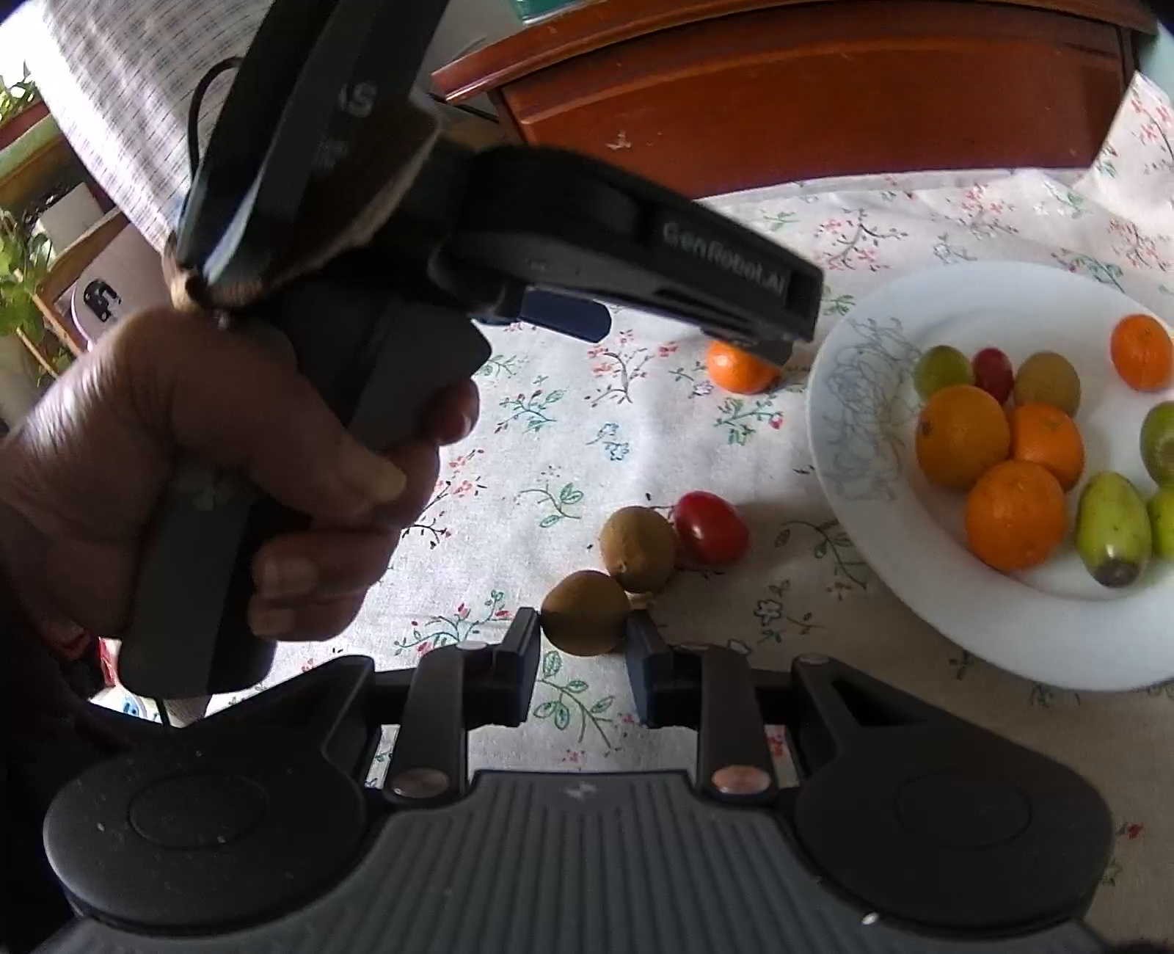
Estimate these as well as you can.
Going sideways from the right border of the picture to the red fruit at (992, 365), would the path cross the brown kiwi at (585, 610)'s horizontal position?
no

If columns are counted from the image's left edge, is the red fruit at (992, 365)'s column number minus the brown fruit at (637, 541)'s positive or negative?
positive

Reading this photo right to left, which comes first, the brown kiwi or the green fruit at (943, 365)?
the green fruit

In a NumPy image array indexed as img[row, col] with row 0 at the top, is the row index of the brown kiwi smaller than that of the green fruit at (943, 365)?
no

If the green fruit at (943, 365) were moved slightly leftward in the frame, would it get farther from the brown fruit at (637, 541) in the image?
no

